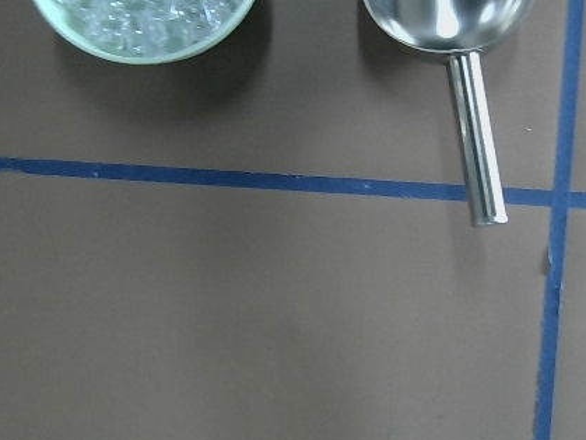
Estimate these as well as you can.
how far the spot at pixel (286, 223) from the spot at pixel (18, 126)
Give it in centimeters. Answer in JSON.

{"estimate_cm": 18.0}

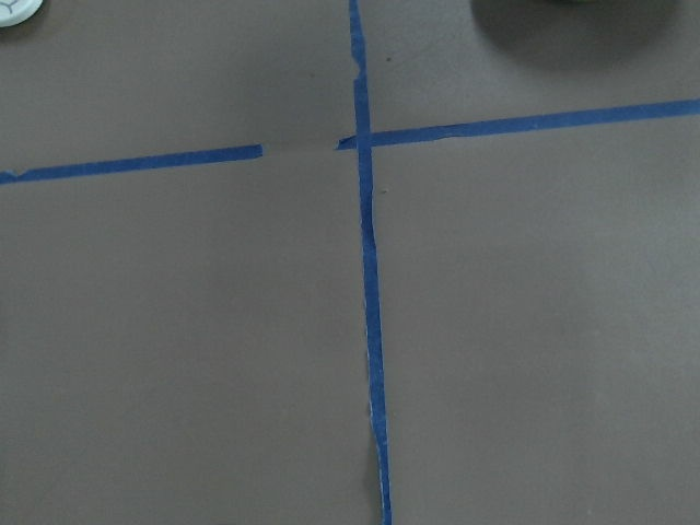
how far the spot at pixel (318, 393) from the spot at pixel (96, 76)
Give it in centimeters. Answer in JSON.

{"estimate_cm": 29.0}

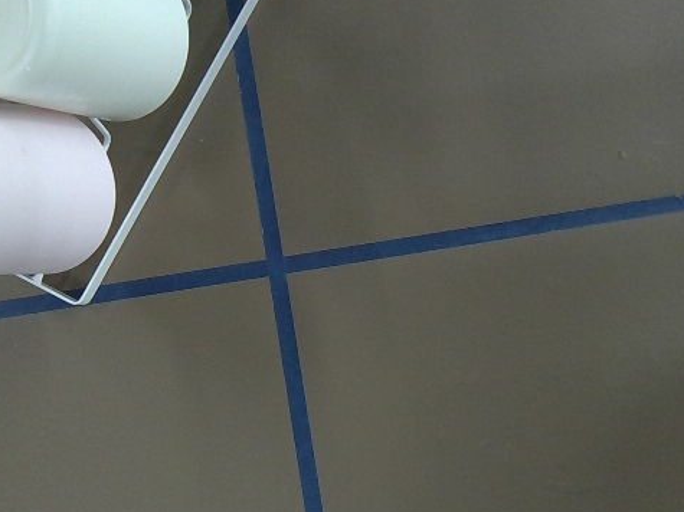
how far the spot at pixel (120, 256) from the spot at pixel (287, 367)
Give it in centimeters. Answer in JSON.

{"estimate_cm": 11.5}

